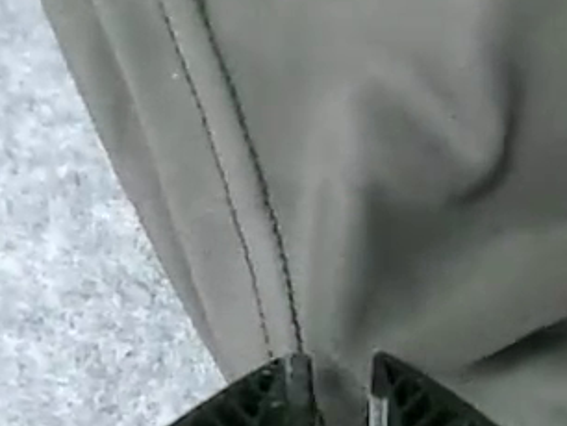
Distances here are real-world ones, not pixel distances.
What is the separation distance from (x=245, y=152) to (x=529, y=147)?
4.9cm

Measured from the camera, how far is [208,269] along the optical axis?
15.2 cm

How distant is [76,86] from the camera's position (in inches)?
6.26

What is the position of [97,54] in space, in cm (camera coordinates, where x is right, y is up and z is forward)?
(-3.3, 2.8, 15.4)

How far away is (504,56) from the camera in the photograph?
0.140m

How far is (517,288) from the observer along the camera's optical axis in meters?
0.146

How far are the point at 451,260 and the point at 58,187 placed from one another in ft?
0.245

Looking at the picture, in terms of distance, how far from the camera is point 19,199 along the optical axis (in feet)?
0.538

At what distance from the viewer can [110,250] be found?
0.537ft

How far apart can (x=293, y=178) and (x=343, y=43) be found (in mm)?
25

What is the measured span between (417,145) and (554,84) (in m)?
0.025

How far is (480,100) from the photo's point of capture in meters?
0.141

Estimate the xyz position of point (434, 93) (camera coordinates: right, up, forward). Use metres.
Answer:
(0.026, 0.020, 0.142)

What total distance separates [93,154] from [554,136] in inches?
3.31

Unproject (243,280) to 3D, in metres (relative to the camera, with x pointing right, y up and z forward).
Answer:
(-0.007, -0.012, 0.151)

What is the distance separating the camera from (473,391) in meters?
0.151

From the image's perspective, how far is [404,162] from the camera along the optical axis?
0.470 feet
